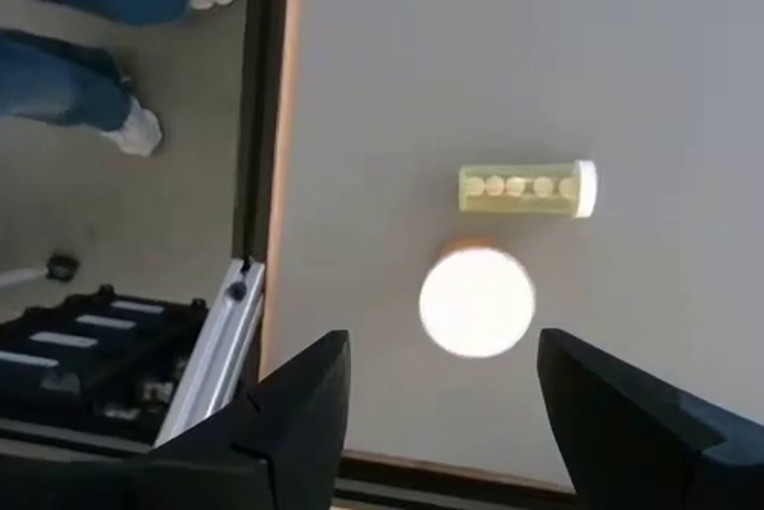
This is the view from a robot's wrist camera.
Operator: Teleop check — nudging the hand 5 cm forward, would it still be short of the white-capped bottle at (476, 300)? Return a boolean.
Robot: true
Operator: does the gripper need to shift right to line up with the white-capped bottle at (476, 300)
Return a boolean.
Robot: true
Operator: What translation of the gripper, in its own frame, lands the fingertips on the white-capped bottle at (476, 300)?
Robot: 1.7 cm right, then 2.2 cm down, then 8.4 cm forward
